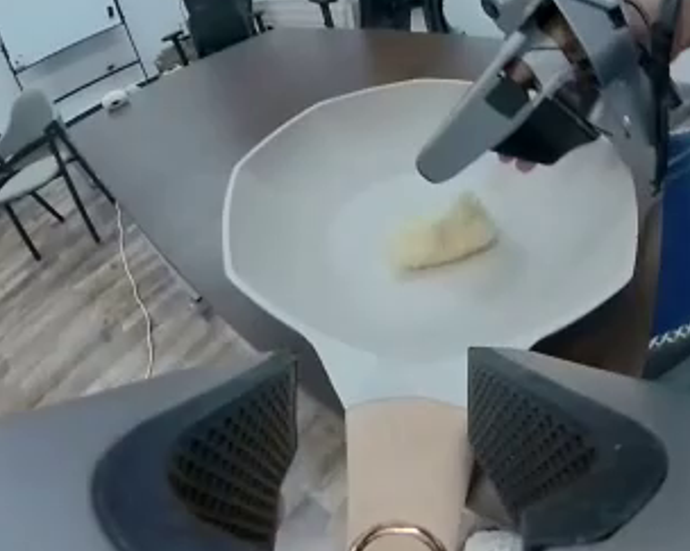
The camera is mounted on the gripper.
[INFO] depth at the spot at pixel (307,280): 0.272 metres
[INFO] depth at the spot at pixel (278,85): 0.648 metres
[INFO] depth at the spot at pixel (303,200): 0.323 metres
